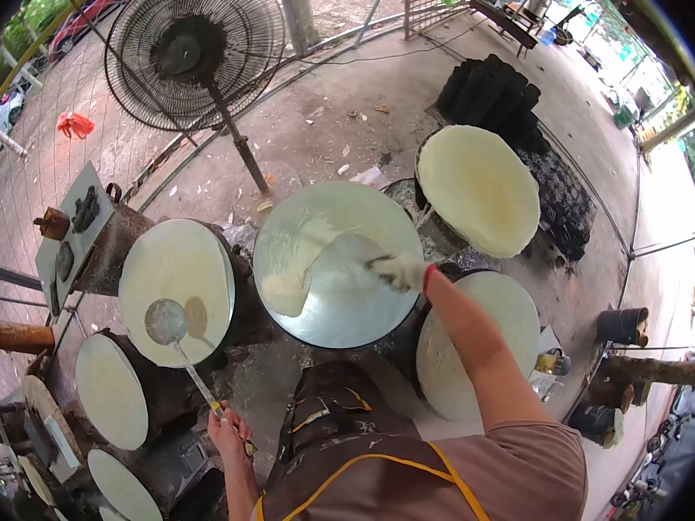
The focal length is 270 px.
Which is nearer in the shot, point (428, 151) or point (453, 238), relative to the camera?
point (428, 151)

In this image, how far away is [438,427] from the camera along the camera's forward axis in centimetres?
52.8

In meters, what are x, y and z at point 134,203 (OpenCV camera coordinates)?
(-1.613, -0.443, 1.519)

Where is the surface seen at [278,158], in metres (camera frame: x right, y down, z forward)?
(-0.424, -0.632, 1.528)

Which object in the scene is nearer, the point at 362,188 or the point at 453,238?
the point at 362,188

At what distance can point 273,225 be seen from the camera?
61.0 centimetres

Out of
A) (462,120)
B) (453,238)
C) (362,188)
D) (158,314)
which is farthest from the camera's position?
(462,120)

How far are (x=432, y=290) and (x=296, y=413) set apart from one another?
38.8cm

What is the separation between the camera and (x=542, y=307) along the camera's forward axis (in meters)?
1.528

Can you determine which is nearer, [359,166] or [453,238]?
[453,238]

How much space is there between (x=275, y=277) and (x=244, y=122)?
5.158 ft

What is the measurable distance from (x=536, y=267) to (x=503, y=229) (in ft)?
4.583

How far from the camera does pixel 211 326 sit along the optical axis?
56.4 centimetres

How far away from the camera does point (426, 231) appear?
3.055 feet

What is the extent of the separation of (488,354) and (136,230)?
3.515ft

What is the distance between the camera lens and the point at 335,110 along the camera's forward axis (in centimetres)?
166.8

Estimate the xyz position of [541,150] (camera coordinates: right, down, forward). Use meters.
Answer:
(1.514, -0.851, 1.537)

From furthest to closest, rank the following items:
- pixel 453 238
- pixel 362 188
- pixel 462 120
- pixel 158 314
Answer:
1. pixel 462 120
2. pixel 453 238
3. pixel 362 188
4. pixel 158 314

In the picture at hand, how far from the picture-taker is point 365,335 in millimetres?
575

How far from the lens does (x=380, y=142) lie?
162.3 cm

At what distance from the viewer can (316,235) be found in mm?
603

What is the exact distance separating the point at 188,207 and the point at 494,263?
6.507ft

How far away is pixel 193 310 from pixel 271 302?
0.693 ft
